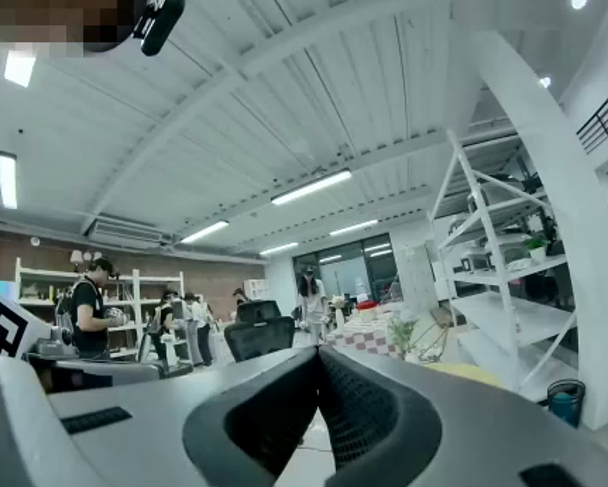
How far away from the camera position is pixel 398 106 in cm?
199.0

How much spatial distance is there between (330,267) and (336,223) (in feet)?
3.79

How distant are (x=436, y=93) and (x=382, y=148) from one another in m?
1.03

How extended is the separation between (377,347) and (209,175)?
2.91m

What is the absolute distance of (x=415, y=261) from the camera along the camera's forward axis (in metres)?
5.25

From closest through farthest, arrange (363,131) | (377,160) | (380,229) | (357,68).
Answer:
(357,68) < (363,131) < (377,160) < (380,229)

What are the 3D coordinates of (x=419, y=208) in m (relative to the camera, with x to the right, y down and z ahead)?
(2.918, -0.904, 4.905)

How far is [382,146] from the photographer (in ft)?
8.79

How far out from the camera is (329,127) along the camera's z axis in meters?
2.26

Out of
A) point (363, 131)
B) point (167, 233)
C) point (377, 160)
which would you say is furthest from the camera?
point (167, 233)

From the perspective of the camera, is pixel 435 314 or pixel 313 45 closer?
pixel 313 45

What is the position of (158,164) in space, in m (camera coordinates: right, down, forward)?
(-1.833, -0.982, 2.337)

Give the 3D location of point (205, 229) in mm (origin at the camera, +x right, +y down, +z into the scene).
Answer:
(-1784, -254, 3696)

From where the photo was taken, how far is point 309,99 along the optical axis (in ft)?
6.07

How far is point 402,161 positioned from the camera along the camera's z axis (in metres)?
3.12

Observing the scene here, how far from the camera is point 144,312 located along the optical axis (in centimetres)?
352.8

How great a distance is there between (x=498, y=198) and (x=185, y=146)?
2.97 m

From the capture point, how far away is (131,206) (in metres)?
3.08

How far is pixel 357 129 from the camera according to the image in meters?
2.32

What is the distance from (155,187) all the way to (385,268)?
5054 mm

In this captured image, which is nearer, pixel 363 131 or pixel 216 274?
pixel 363 131

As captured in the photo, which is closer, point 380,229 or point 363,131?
point 363,131

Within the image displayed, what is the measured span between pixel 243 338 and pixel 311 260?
4203mm
